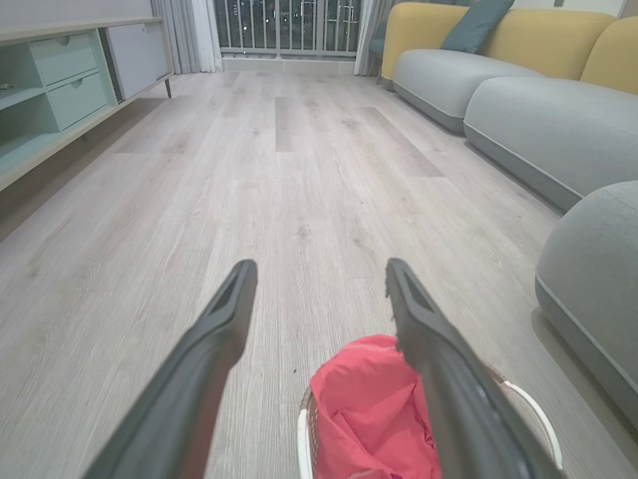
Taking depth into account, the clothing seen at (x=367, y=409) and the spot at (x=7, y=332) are 0.774m apart.
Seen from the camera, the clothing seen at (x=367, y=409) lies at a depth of 0.483m.
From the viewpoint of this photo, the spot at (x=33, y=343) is 0.677m away.
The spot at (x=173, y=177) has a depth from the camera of 1.328m.
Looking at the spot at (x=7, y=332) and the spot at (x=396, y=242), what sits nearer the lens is the spot at (x=7, y=332).
